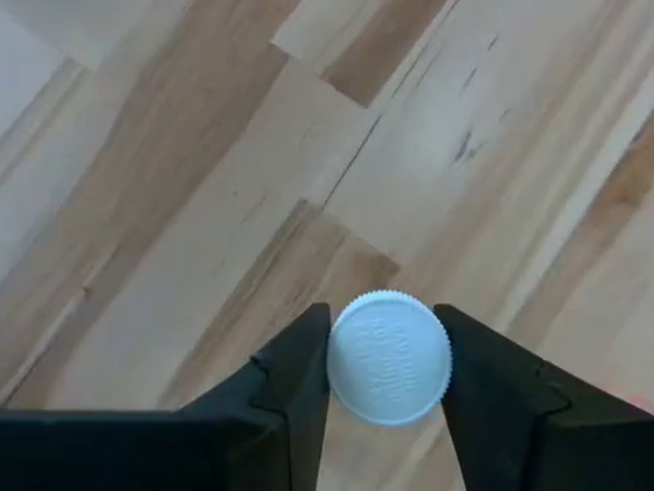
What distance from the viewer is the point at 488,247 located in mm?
153

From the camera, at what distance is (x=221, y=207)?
0.15 m

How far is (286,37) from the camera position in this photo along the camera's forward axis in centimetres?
15.8

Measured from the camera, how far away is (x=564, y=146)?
157 mm

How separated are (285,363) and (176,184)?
0.326ft

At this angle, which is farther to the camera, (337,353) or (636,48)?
(636,48)

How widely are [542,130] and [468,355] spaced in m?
0.11

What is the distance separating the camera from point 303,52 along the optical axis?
0.16 m

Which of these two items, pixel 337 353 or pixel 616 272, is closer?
pixel 337 353

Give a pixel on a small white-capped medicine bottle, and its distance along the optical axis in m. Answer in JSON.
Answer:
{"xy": [386, 358], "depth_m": 0.087}

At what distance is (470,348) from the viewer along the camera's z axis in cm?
8.0

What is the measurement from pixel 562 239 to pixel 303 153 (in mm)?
97

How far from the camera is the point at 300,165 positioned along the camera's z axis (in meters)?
0.15

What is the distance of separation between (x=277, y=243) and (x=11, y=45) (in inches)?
4.48

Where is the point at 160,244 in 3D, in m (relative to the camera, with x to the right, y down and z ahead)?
(-0.056, 0.000, 0.151)

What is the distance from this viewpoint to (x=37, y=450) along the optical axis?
35 mm

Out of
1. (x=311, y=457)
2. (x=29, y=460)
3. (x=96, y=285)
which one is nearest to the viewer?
(x=29, y=460)

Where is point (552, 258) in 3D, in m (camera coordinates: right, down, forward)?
(0.081, 0.005, 0.153)
